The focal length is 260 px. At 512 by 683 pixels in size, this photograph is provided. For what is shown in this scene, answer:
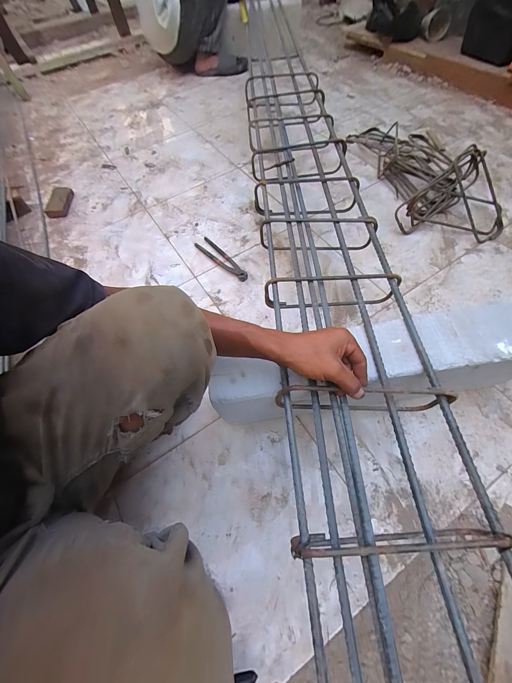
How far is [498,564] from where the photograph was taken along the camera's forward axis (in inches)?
17.19

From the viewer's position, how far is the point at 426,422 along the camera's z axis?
553 millimetres

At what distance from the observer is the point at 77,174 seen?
96.0 centimetres

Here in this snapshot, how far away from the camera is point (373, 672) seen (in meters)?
0.396

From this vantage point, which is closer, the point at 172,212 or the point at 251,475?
the point at 251,475

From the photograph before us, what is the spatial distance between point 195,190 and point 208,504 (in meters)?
0.975

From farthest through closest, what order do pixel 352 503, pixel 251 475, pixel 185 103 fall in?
pixel 185 103 > pixel 251 475 > pixel 352 503

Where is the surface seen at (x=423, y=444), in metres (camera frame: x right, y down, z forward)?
(0.344, 0.212, 0.533)

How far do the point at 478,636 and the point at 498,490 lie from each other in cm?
22.7

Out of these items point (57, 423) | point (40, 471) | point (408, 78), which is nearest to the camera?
point (57, 423)

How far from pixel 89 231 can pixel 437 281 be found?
1.073 m

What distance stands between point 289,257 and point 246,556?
2.371 feet

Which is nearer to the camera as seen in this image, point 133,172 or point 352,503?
point 352,503

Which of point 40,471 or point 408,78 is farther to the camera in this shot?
point 408,78

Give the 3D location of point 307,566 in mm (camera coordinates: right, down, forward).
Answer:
(57, 251, 289)

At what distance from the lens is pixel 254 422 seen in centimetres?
56.7

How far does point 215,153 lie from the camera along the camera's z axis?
1.062 metres

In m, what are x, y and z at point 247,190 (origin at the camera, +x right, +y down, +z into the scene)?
(-0.032, -0.539, 0.931)

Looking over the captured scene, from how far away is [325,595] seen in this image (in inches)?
17.11

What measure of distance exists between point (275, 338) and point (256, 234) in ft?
1.994

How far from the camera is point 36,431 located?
0.234 meters

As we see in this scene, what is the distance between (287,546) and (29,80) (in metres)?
1.843

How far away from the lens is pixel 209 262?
78.2cm
